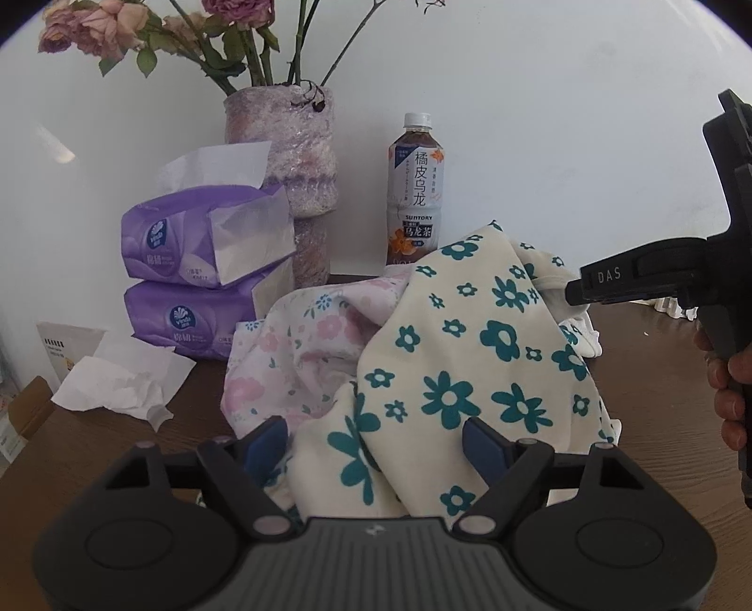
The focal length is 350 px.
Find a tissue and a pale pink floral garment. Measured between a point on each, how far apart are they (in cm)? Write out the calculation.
Tissue: at (189, 319), depth ≈ 25.4 cm
Pale pink floral garment: at (291, 359), depth ≈ 20.6 cm
Difference across the image ≈ 10.4 cm
Depth difference = 25.4 - 20.6 = 4.8 cm
Distance = √(difference across the image² + depth difference²) = √(10.4² + 4.8²) = 11.5 cm
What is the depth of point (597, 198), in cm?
37.9
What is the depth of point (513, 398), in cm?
17.1
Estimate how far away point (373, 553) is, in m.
0.053
